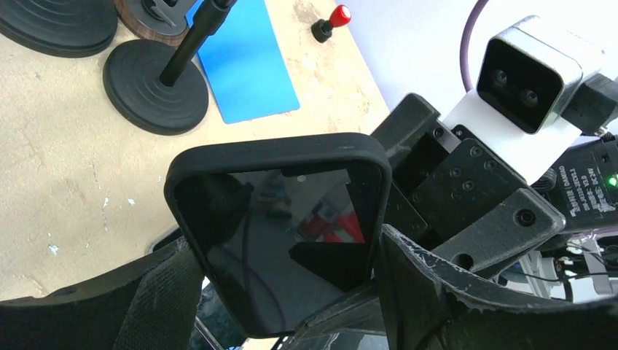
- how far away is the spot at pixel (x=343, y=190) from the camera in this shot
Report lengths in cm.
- 10 cm
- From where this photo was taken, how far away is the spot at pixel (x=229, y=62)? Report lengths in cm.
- 44 cm
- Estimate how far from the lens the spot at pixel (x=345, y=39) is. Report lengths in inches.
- 28 in
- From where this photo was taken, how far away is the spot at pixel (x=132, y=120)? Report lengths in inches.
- 13 in
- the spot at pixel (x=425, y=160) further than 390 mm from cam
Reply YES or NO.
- NO
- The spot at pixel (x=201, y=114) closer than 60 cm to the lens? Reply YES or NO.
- YES
